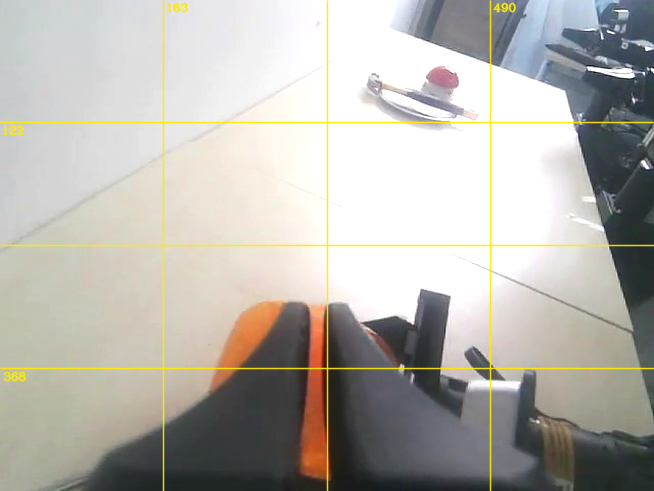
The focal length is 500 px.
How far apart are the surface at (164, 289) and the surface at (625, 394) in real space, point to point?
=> 50.3 centimetres
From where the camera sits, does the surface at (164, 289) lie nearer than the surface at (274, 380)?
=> no
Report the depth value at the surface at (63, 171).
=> 53.7 centimetres
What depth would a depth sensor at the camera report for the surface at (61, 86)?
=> 47.7 centimetres
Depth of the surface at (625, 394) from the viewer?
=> 54.7 centimetres
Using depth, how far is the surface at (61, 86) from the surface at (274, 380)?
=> 48.8 centimetres
